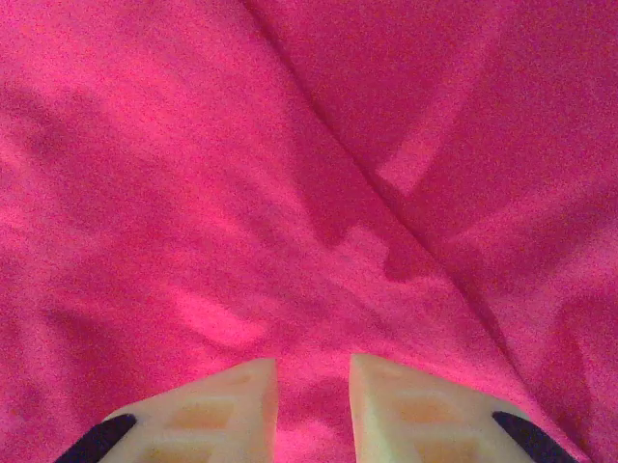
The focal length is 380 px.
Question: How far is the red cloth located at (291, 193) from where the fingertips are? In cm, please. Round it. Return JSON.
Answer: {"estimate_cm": 5}

